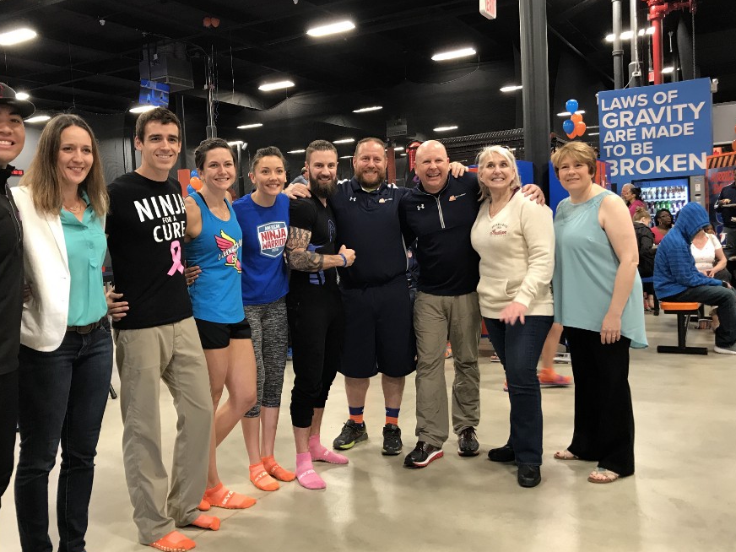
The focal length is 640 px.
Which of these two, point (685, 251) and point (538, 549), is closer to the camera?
point (538, 549)

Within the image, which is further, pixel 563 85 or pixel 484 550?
pixel 563 85

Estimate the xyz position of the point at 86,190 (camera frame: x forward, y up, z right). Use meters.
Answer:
(2.32, 0.31, -1.03)

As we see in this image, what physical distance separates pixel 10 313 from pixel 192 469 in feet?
3.80

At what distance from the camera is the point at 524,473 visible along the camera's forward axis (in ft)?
10.6

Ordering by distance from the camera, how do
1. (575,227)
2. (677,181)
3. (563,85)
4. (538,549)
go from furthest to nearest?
(563,85), (677,181), (575,227), (538,549)

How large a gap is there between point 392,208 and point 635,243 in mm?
1211

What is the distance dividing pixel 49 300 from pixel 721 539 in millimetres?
2682

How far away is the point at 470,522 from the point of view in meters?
2.82

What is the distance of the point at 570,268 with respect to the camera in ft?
10.6

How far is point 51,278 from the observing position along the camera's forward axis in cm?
209

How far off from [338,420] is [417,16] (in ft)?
30.5

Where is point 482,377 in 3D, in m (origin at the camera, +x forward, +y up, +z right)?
(5.44, -0.85, 0.95)

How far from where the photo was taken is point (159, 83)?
12633 millimetres

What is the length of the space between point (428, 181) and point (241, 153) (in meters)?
12.3

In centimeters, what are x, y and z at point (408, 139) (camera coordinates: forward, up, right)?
(1654, 351, 105)

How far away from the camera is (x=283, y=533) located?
9.02ft

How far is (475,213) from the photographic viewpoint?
3438 mm

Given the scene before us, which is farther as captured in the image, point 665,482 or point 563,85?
point 563,85

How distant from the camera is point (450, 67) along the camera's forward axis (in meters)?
15.9

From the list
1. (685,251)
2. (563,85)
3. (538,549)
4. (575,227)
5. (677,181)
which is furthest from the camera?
(563,85)

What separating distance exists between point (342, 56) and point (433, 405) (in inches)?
504

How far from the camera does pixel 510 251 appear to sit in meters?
3.20
